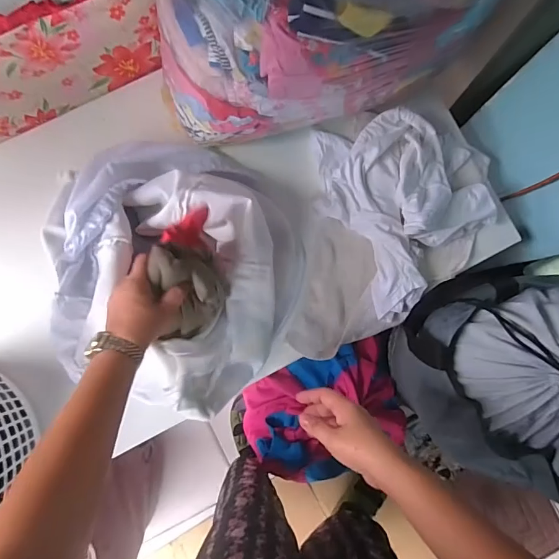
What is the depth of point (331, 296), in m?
0.717
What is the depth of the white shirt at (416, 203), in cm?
72.0
